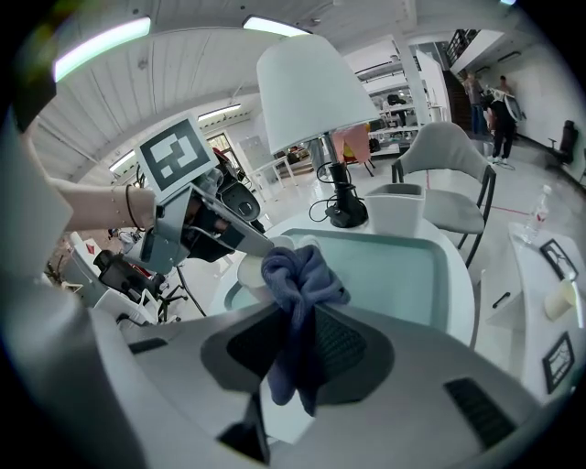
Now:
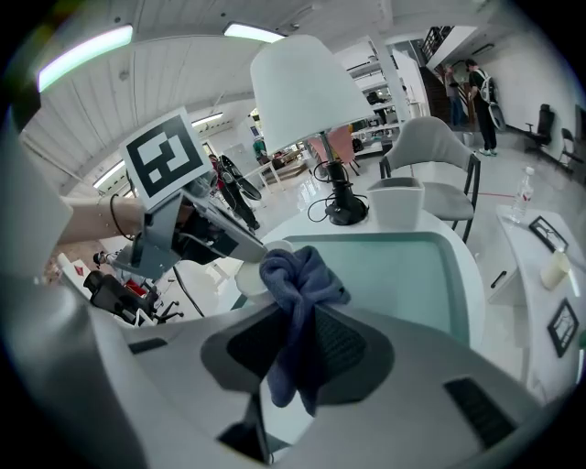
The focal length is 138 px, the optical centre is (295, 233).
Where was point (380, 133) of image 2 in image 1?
[398, 135]
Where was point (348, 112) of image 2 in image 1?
[352, 115]
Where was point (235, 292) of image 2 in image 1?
[234, 278]
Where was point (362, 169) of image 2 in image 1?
[376, 171]
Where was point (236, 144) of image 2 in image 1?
[253, 136]
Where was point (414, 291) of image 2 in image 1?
[398, 303]
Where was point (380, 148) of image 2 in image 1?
[397, 150]
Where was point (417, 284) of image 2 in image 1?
[403, 296]
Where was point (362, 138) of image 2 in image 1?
[379, 139]
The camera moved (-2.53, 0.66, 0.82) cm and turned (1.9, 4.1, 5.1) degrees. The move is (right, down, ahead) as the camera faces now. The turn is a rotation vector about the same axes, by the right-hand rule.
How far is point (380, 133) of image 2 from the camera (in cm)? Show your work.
Match in image 1: (398, 135)
Lens distortion: too large to triangulate
Depth ≈ 244.7 cm
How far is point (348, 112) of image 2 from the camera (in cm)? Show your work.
Match in image 1: (352, 115)
Lens distortion: too large to triangulate
Depth ≈ 14.4 cm
